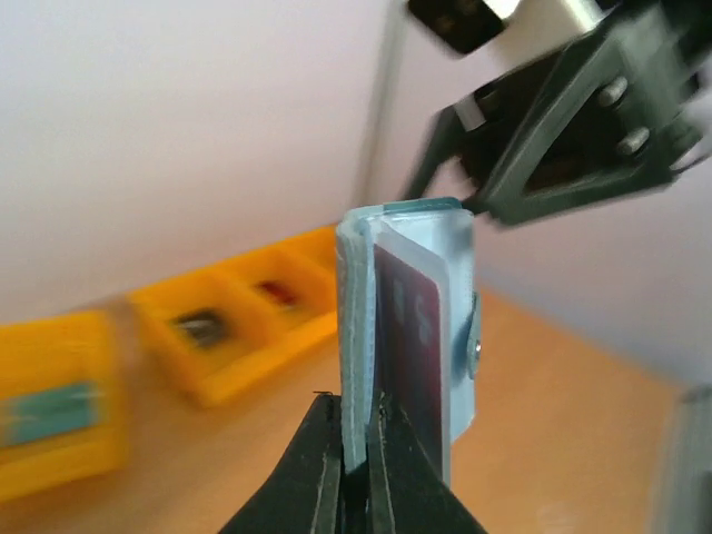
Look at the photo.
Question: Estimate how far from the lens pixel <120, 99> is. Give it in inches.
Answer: approx. 21.1 in

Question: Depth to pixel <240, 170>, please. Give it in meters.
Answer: approx. 0.730 m

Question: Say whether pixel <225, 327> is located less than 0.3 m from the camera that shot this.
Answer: no

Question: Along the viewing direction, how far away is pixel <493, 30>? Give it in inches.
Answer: approx. 7.9 in

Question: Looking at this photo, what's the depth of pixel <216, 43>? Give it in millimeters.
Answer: approx. 597 mm

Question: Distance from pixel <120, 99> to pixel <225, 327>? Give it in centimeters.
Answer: approx. 32.0 cm

